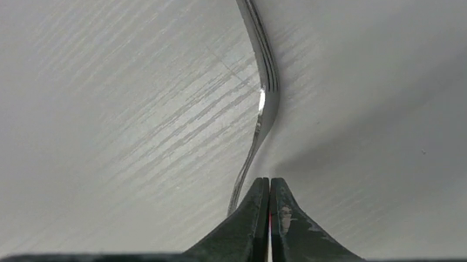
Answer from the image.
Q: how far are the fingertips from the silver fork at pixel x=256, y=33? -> Distance is 61 mm.
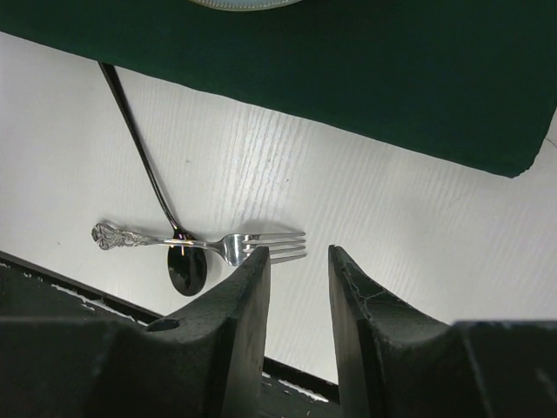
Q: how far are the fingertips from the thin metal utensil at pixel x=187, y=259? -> Distance is 190 mm.
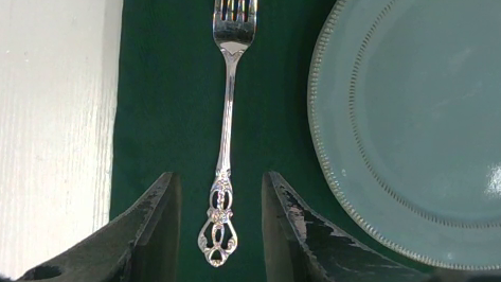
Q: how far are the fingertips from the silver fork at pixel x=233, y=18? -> Distance is 163 mm.
